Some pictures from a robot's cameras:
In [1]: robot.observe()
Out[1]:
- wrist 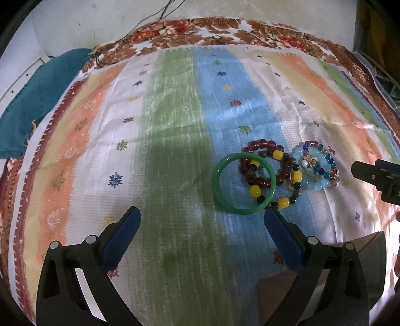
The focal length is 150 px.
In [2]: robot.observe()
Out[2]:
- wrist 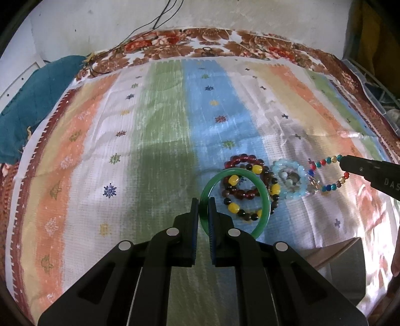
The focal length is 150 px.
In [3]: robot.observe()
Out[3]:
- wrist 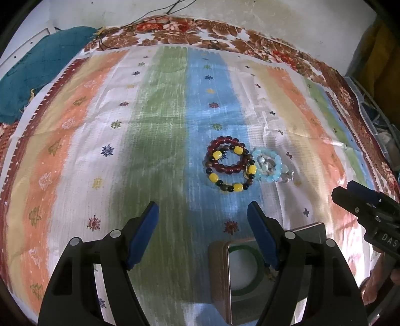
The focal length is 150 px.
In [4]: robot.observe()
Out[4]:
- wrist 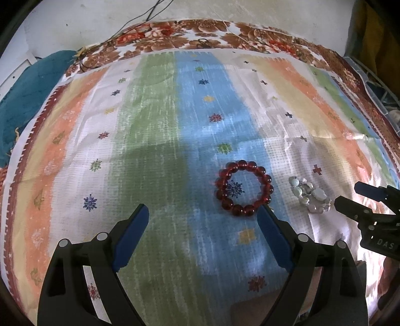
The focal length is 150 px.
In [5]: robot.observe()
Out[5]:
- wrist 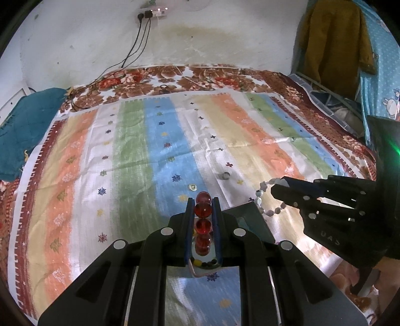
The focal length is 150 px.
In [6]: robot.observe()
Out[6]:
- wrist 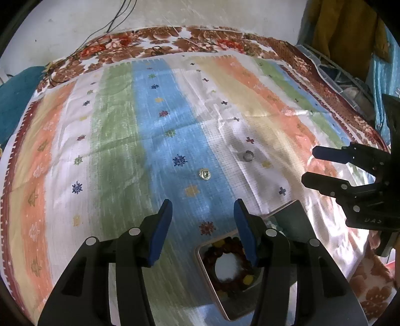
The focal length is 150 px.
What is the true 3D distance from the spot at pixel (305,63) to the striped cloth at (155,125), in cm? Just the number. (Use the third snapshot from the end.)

65.4

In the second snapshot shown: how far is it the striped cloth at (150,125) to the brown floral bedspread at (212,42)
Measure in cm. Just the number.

55.5

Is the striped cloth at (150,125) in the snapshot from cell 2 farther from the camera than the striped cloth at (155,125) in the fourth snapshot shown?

yes

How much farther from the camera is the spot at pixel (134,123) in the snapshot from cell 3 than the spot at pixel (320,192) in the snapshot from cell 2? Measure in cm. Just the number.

6.0

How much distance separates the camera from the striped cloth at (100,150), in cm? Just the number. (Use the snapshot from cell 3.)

21.0

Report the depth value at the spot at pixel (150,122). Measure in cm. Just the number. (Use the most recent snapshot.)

28.1

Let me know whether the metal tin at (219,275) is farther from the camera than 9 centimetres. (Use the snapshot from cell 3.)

yes

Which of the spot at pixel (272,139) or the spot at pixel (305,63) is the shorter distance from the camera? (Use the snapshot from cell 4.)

spot at pixel (272,139)

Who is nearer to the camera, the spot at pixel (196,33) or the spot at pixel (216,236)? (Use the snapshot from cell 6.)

spot at pixel (216,236)

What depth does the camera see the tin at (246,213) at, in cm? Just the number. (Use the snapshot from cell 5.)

28.0

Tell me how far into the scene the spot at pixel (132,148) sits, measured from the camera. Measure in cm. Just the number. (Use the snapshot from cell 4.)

20.2

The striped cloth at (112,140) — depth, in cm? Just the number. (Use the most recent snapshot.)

24.9

